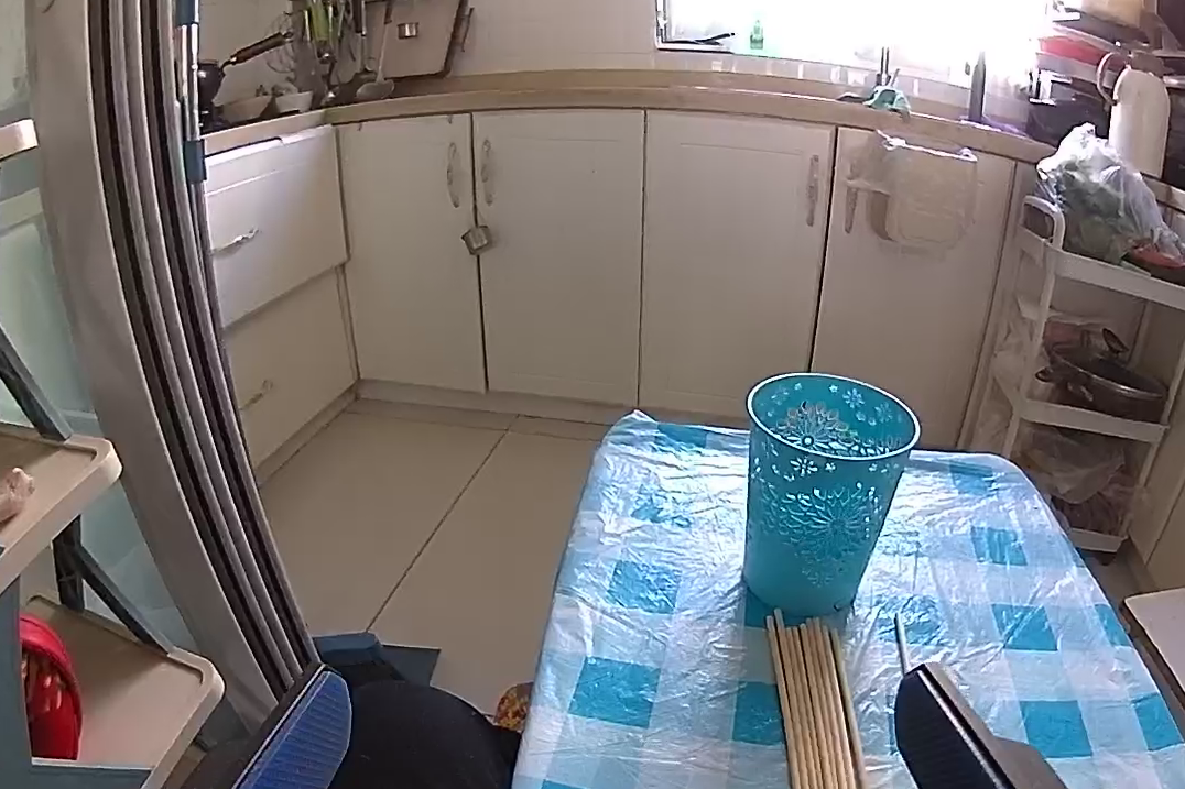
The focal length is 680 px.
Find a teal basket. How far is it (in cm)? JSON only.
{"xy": [828, 427], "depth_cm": 54.2}
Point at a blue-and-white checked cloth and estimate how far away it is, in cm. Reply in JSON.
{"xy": [651, 780], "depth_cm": 39.2}
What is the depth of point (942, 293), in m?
1.221
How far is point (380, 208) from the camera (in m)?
1.387
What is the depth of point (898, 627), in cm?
50.6
